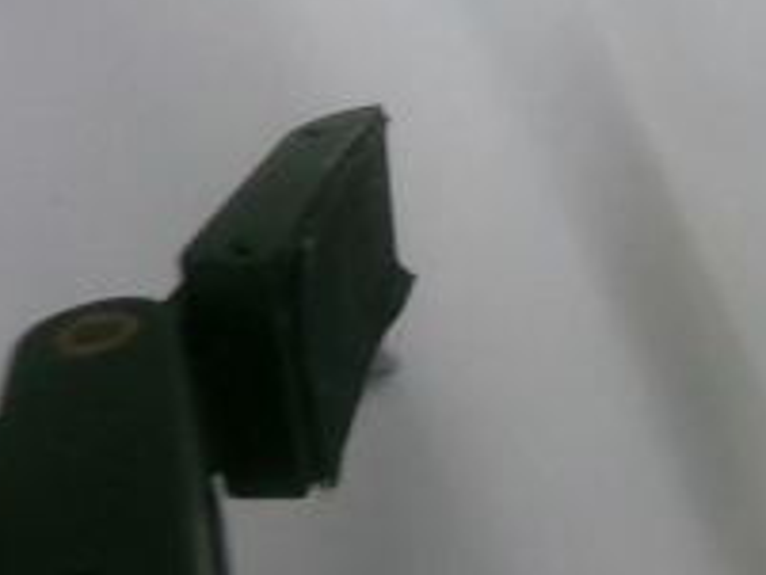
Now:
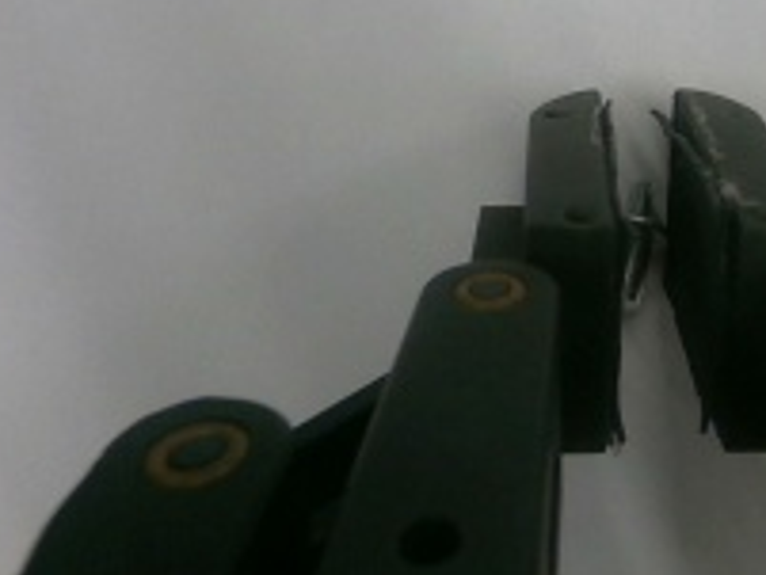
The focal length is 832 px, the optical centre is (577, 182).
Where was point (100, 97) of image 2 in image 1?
[24, 313]
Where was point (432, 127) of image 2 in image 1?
hidden
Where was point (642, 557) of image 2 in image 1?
out of view
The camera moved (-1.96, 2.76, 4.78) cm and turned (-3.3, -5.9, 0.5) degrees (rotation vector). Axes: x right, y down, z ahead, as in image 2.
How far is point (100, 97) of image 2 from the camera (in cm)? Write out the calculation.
Same point in image 1: (24, 313)
Lens distortion: small
Corrected for the turn = (24, 313) rotated by (3.3, 5.9, -0.5) degrees = (144, 262)
Parallax in y = 262 - 97 = 165 px
Pixels from centre = 262 - 182 = 80 px
Depth = (focal length · move down - pixels from centre · move ahead) / parallax = (832 · 2.76 - 80 · 4.78) / 165 = (2296.32 - 382.4) / 165 = 1913.92 / 165 = 11.6 cm
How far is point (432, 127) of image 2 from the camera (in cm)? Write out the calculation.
Same point in image 1: hidden, so can't triangulate
Depth ≈ 11.2 cm
